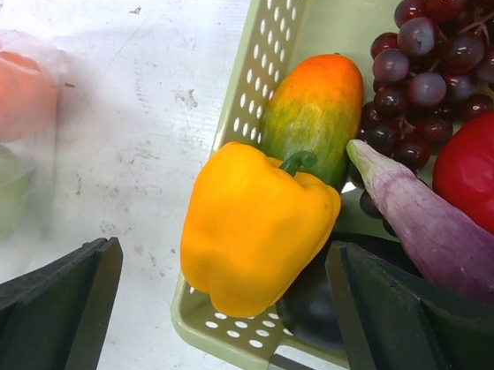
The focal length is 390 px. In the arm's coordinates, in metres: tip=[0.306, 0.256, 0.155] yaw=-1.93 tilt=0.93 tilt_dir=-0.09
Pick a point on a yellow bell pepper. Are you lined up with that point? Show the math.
Yellow bell pepper: at (262, 210)
Going straight down, the gripper lands at: (243, 242)
Gap right in the image ≈ 0.010 m
Gap up in the image ≈ 0.014 m
Image right, in the arm's axes = (cos(yaw), sin(yaw)) = (cos(-1.93), sin(-1.93)) = (-0.352, -0.936)
Image up, in the arm's axes = (-sin(yaw), cos(yaw)) = (0.936, -0.352)
Move = gap right × image right + gap up × image up = 0.010 × (-0.352, -0.936) + 0.014 × (0.936, -0.352) = (0.010, -0.014) m
New position = tip + move = (0.306, 0.256) + (0.010, -0.014) = (0.316, 0.242) m
Distance to move = √(0.010² + (-0.014)²) = 0.017 m
Lined up (within 0.02 m)? 0.017 < 0.02, so yes
